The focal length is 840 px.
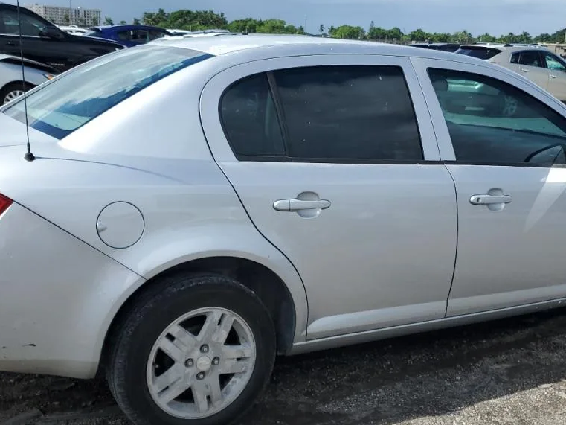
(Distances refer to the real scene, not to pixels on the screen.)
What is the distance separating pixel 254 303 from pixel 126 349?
0.58 meters

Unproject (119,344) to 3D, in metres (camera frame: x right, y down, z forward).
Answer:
(-0.65, 0.53, 3.35)

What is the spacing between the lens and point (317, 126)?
3860 mm

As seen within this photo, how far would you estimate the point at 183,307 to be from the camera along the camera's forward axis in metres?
3.40

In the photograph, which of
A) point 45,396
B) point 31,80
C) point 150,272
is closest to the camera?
point 150,272

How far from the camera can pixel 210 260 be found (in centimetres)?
352

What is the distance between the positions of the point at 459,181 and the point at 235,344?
1.38 meters

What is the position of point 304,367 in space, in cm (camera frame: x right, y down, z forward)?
(12, 83, 447)

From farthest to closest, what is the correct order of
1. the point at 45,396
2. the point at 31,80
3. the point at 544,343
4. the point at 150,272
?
the point at 31,80, the point at 544,343, the point at 45,396, the point at 150,272

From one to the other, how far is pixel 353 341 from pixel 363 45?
1473mm

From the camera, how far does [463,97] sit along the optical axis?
4382mm

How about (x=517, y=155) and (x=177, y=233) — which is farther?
(x=517, y=155)

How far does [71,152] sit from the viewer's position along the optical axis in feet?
11.1

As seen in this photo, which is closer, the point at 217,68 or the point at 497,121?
the point at 217,68

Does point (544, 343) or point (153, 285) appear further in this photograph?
point (544, 343)

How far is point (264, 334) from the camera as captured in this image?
3.66 m

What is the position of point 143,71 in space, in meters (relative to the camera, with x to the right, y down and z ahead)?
(-0.65, -0.65, 3.91)

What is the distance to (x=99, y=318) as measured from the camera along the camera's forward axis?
3.30 metres

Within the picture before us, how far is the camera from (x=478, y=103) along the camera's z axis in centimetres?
444

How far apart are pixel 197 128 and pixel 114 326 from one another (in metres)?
0.89

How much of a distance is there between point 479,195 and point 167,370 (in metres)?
1.77

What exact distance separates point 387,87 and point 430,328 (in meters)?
1.24

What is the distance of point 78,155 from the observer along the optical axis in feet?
11.0
